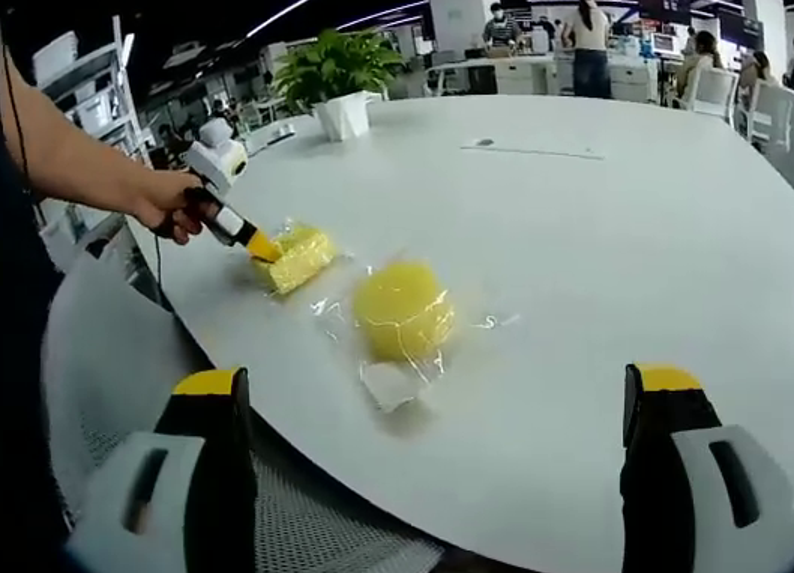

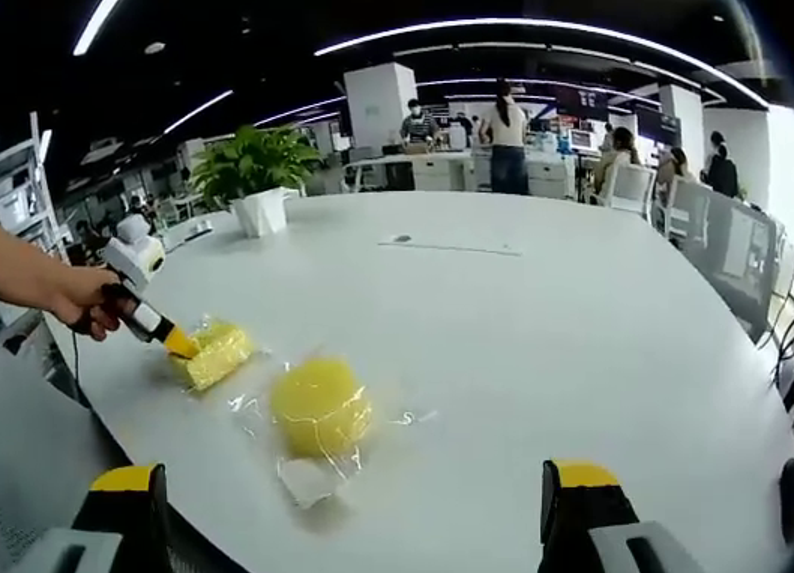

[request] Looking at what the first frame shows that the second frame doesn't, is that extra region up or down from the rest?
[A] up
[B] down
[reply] B
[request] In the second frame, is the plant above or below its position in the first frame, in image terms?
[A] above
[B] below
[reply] B
